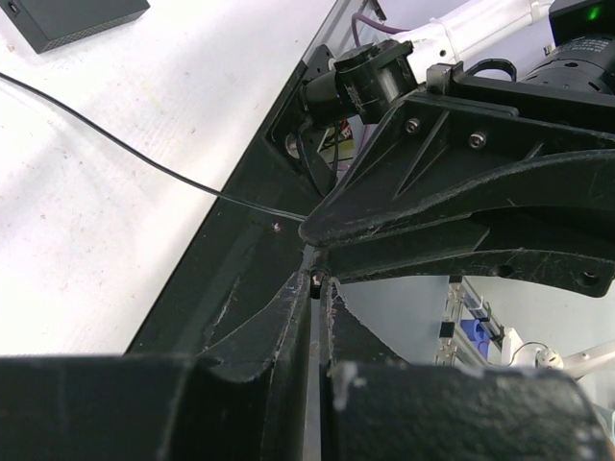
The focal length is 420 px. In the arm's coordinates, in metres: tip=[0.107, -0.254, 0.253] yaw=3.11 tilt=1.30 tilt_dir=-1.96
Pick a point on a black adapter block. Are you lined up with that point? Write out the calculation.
Black adapter block: pixel (53, 23)
Where the gripper would land if lowered straight down: (59, 306)
Offset right in the picture ≈ -0.044 m
Offset up in the picture ≈ 0.197 m
Picture right, in the arm's axes = (cos(yaw), sin(yaw)) = (cos(3.11), sin(3.11)) = (-1.000, 0.032)
Picture up, in the arm's axes = (-sin(yaw), cos(yaw)) = (-0.032, -1.000)
Move = offset right × picture right + offset up × picture up = -0.044 × (-1.000, 0.032) + 0.197 × (-0.032, -1.000) = (0.038, -0.198) m
Goal = tip + move = (0.107, -0.254) + (0.038, -0.198) = (0.145, -0.452) m
Distance to move = √(0.038² + (-0.198)²) = 0.202 m
Lined up (within 0.02 m)? 0.202 ≥ 0.02, so no
